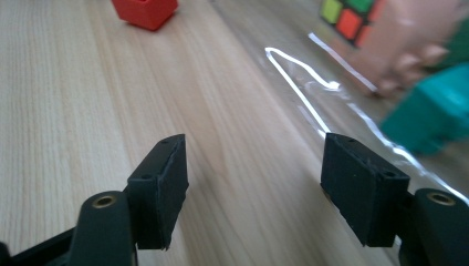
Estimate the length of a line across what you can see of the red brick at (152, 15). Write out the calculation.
Real span ~ 3.6 cm
Opposite edges: (118, 15), (172, 15)
Span in pixels = 172 - 118 = 54 px
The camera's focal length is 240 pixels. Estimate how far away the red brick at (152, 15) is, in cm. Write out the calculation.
Depth = focal length * real span / span in pixels = 240 * 3.6 / 54 = 16.0 cm
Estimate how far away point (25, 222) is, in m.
0.105
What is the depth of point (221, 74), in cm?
14.5
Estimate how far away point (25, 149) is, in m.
0.123
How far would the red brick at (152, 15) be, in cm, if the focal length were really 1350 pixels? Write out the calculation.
Depth = focal length * real span / span in pixels = 1350 * 3.6 / 54 = 90.0 cm
